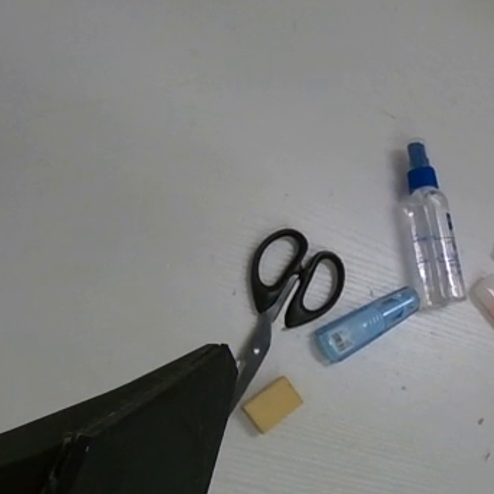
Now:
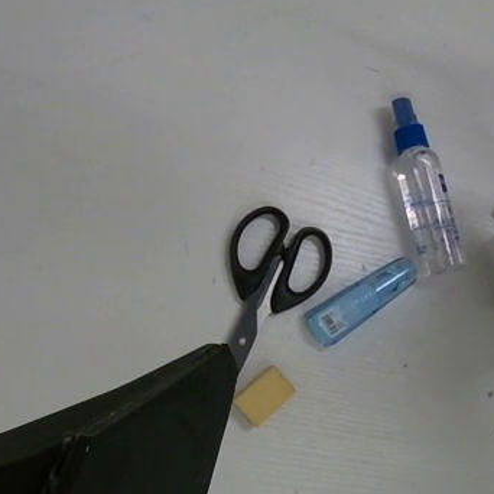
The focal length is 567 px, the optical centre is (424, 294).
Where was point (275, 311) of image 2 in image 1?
[288, 325]
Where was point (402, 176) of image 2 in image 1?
[411, 214]
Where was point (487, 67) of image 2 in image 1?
[492, 122]
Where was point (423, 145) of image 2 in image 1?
[433, 186]
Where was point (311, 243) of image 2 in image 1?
[325, 266]
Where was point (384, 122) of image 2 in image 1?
[399, 162]
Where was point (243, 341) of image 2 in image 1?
[257, 351]
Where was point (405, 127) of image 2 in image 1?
[417, 169]
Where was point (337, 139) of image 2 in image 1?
[355, 174]
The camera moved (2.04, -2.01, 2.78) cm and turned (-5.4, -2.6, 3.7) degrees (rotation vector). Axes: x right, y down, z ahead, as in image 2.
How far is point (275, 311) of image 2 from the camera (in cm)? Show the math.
In image 1: (288, 325)
Lens distortion: small
Without the rotation = (288, 325) rotated by (5.4, 2.6, -3.7) degrees = (316, 279)
Parallax in x = 316 − 275 = 41 px
Pixels from centre = 316 − 424 = -108 px
Depth = (focal length × move right − pixels from centre × move ahead) / parallax = (567 × 2.04 − (-108) × 2.78) / 41 = (1156.68 − (-300.24)) / 41 = 1456.92 / 41 = 35.5 cm
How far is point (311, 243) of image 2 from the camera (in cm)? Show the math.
In image 1: (325, 266)
Lens distortion: small
Without the rotation = (325, 266) rotated by (5.4, 2.6, -3.7) degrees = (347, 218)
Parallax in x = 347 − 311 = 36 px
Pixels from centre = 347 − 424 = -77 px
Depth = (focal length × move right − pixels from centre × move ahead) / parallax = (567 × 2.04 − (-77) × 2.78) / 36 = (1156.68 − (-214.06)) / 36 = 1370.74 / 36 = 38.1 cm
